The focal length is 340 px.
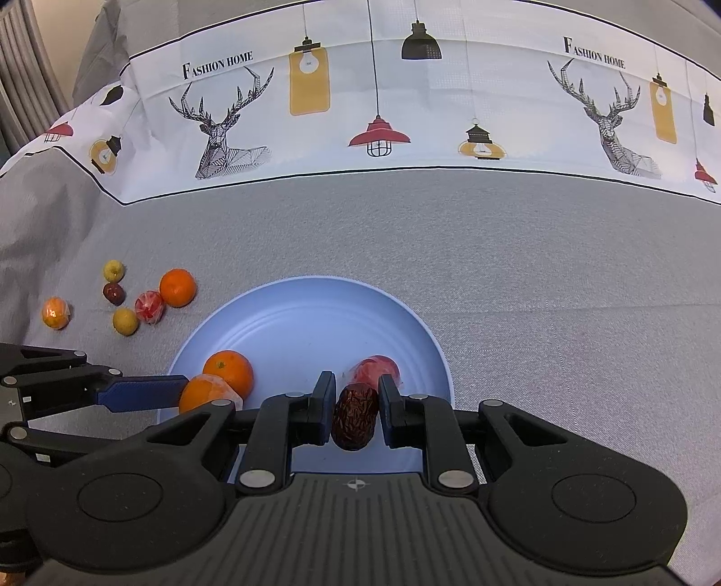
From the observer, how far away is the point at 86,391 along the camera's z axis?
123 millimetres

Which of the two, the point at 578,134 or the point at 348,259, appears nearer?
the point at 348,259

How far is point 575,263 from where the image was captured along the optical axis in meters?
0.272

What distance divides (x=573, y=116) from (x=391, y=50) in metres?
0.292

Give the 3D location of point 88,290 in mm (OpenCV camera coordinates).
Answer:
(-343, -15, 328)

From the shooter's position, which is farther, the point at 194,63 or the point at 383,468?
the point at 194,63

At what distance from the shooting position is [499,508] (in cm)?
4.7

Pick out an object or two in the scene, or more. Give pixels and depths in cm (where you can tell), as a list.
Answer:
- dried red date [355, 417]: 13.2 cm
- red wrapped fruit [376, 368]

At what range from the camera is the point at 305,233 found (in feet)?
1.102

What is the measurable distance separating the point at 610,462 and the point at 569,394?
0.591 ft

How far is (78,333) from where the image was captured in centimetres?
28.8

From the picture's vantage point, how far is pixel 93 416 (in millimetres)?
226

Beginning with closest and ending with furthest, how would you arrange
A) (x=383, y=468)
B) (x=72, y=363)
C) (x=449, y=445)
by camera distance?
1. (x=449, y=445)
2. (x=72, y=363)
3. (x=383, y=468)

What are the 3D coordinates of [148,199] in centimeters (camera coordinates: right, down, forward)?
(-32.4, -15.8, 43.2)

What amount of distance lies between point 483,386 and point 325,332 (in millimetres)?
122

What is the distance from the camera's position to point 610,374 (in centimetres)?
20.2

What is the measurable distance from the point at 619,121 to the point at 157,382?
2.180ft

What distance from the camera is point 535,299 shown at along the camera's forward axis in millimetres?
254
